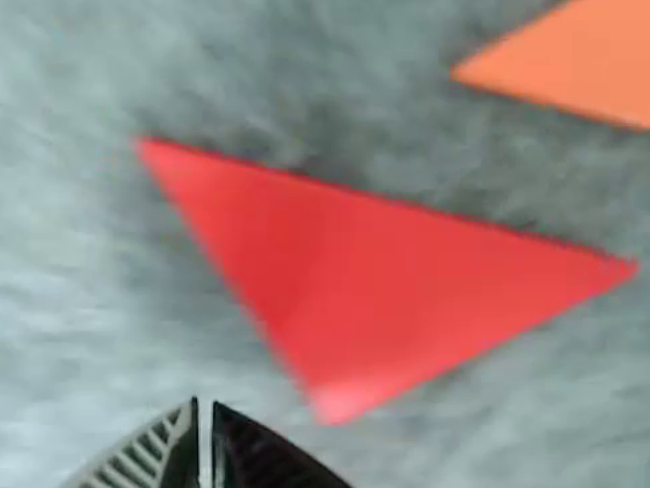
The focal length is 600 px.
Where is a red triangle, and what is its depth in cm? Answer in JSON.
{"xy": [375, 294], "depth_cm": 12.9}
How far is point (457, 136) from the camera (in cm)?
11.8
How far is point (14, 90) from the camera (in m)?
0.121
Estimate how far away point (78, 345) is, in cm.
14.2
